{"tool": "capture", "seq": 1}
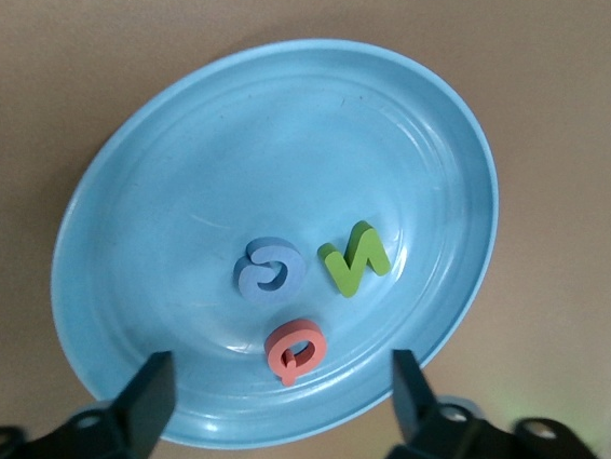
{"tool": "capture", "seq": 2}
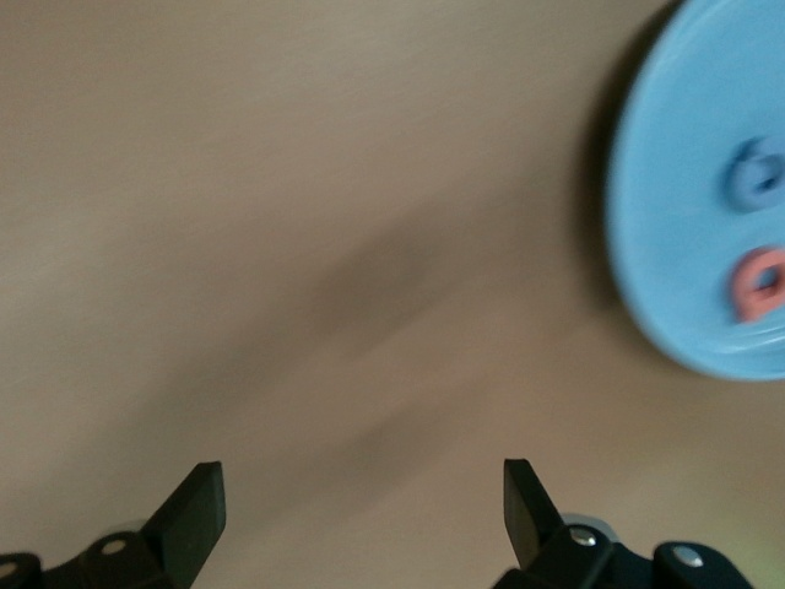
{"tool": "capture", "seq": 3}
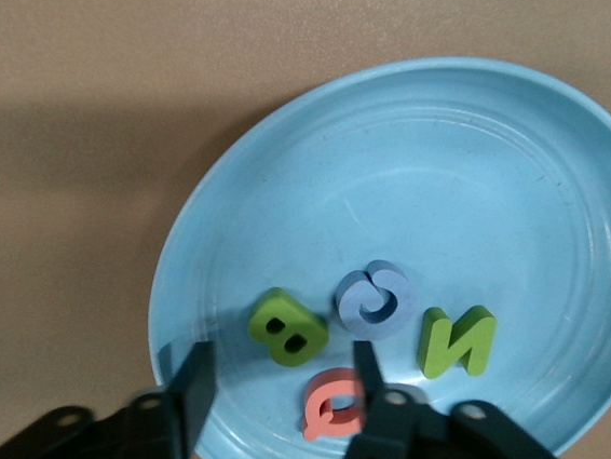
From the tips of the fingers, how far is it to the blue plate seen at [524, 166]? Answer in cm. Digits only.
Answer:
12.1
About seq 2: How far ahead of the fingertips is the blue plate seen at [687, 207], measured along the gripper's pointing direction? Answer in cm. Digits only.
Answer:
6.5
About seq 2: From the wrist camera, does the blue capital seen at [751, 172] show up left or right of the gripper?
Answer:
right
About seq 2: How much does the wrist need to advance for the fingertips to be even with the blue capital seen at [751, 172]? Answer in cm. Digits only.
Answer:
6.4
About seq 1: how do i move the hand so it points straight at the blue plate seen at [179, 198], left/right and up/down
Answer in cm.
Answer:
left 4.1, then up 6.4
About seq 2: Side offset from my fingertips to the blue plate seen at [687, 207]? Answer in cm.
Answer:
right 14.8
